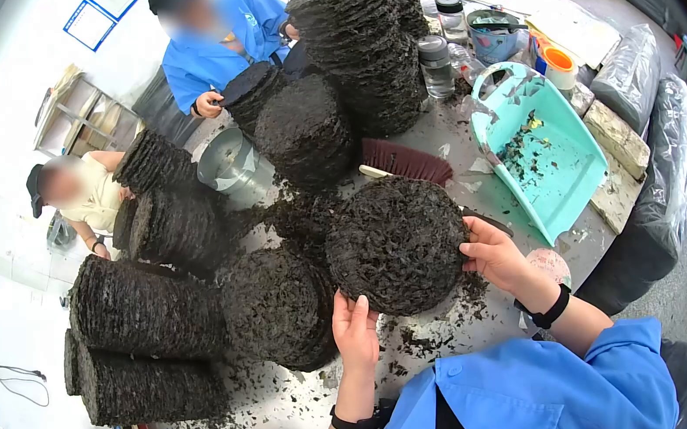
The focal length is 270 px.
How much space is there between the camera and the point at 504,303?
41.1cm

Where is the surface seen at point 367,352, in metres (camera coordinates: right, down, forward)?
(0.035, 0.188, 0.333)

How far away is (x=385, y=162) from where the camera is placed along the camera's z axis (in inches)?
22.50

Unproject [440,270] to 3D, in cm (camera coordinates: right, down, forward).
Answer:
(13.7, 7.8, 35.9)

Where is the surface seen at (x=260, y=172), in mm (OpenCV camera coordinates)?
(-256, -131, 803)

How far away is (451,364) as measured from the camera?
306 millimetres

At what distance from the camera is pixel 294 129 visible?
0.511 m

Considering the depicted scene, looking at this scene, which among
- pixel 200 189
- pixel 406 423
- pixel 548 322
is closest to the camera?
pixel 406 423

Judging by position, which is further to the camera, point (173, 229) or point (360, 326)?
point (173, 229)

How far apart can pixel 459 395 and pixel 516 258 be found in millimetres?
185

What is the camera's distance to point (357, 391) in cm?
32.3

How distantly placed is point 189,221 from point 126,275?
0.868 feet

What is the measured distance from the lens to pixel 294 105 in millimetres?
543

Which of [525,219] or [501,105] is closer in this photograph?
[501,105]

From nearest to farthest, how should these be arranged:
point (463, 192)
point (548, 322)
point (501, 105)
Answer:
1. point (548, 322)
2. point (501, 105)
3. point (463, 192)

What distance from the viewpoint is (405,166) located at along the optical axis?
0.547 metres

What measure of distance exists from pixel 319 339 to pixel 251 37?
3.219 feet

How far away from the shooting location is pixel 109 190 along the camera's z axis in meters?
0.868

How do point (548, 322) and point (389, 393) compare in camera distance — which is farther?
point (389, 393)

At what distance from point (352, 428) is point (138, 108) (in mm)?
3269

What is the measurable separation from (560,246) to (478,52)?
0.543m

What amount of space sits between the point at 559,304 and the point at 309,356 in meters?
0.411

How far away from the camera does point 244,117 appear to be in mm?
729
